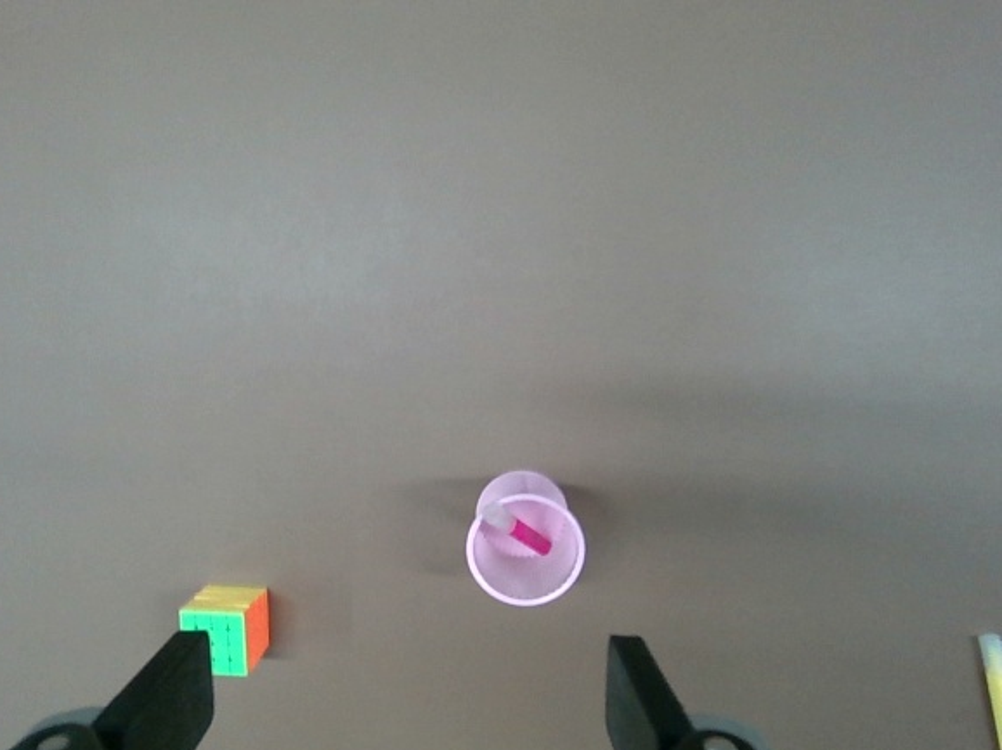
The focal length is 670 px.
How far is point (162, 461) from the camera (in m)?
0.635
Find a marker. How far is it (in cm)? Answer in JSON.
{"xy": [494, 515], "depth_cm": 50.7}
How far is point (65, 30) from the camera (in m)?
0.587
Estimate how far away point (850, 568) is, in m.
0.597
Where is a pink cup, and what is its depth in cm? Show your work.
Location: (519, 575)
Edges: (491, 482), (550, 600)
Span in the image = sqrt((550 - 491)^2 + (600 - 482)^2) = 132 px
True span ≈ 11.5 cm
Depth = focal length * true span / span in the image = 670 * 11.5 / 132 = 58.4 cm
